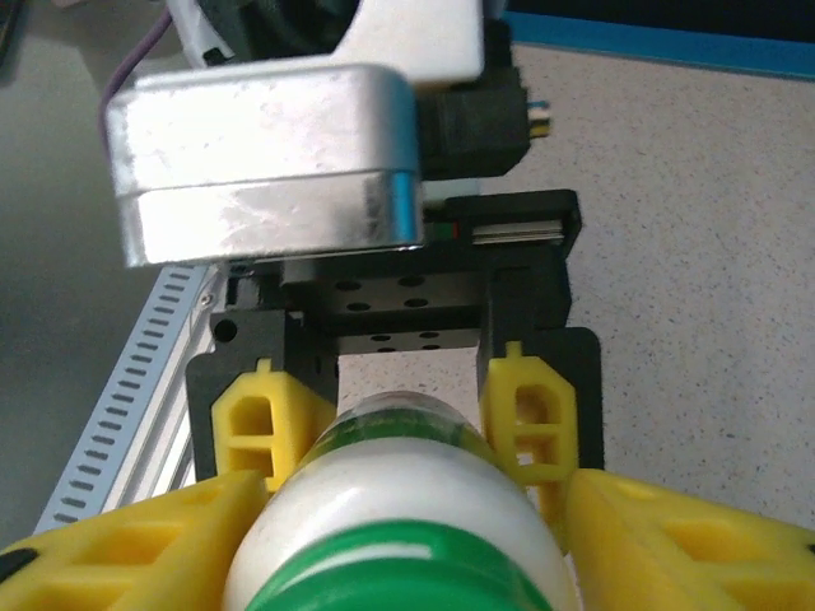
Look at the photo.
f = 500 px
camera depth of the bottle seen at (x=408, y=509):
0.06 m.
